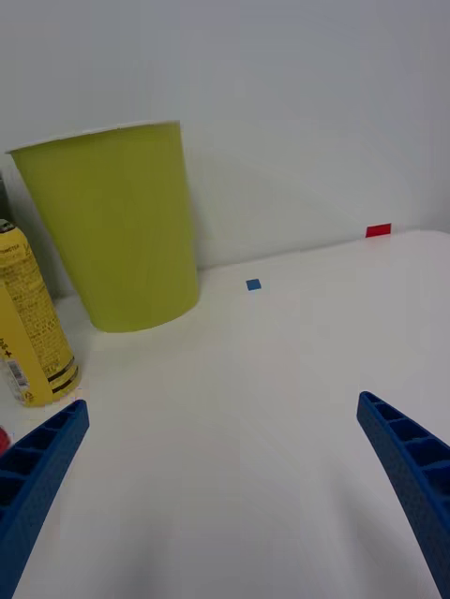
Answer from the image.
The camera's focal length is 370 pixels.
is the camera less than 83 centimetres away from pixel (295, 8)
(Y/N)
Y.

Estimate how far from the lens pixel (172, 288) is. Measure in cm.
45.7 centimetres.

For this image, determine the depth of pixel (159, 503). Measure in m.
0.235 metres.

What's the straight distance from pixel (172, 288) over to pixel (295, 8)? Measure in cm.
40.8 centimetres.

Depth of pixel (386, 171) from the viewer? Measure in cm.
59.3 centimetres.

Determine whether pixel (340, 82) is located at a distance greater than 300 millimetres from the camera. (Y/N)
Y.

